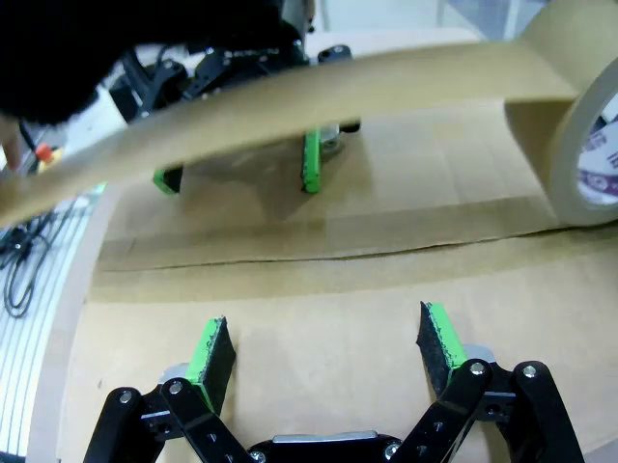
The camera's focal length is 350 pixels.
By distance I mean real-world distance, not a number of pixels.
Please estimate how far the spot at pixel [276, 324] lies from the spot at pixel [454, 291]. Tell me briefly.
About 85 mm.
Is the spot at pixel [394, 21] less than 5700 mm from the camera? Reply YES or NO.
YES.
The spot at pixel [454, 291] — depth? Answer in a sentence.
The spot at pixel [454, 291] sits about 154 mm away.
Is the spot at pixel [276, 324] at less than 80 mm from the camera? Reply YES or NO.
NO.
